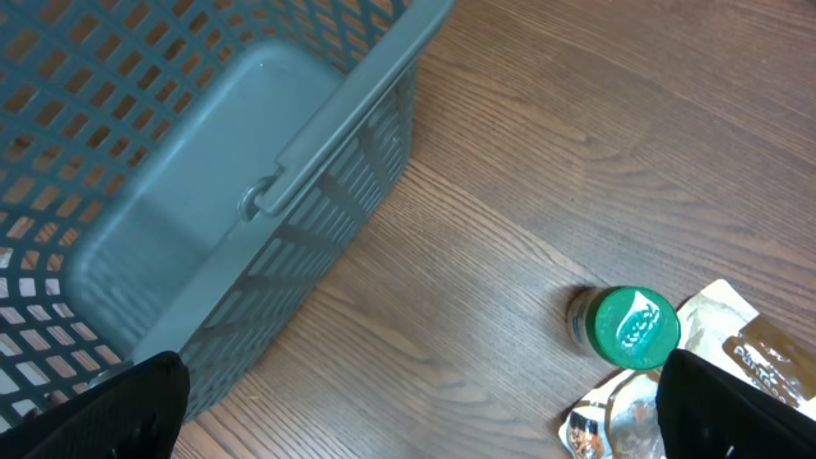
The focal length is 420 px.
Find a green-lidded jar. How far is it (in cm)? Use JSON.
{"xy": [621, 318], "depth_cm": 32.3}
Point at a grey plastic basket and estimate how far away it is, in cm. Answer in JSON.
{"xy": [205, 121], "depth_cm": 44.4}
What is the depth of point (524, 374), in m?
0.405
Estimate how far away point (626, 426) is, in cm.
37.7
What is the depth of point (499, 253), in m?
0.427
